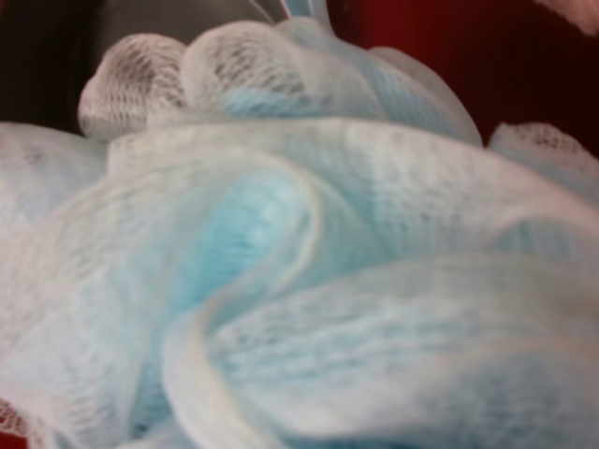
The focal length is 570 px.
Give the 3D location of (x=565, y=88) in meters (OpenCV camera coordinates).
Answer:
(0.140, -0.070, 0.301)

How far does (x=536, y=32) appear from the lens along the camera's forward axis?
0.983 ft

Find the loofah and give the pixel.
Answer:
(309,282)

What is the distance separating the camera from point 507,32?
30.1 centimetres

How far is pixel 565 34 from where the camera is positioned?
0.298 m

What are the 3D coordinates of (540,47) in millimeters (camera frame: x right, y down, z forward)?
(126, -91, 300)

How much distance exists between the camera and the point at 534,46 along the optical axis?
0.986 ft

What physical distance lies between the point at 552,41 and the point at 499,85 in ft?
0.111

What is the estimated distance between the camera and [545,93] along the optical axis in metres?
0.302

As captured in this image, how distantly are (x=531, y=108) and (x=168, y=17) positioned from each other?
20.0cm

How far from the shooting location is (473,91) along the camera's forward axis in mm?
306

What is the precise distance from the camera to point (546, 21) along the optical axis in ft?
0.979

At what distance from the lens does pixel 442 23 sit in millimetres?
304
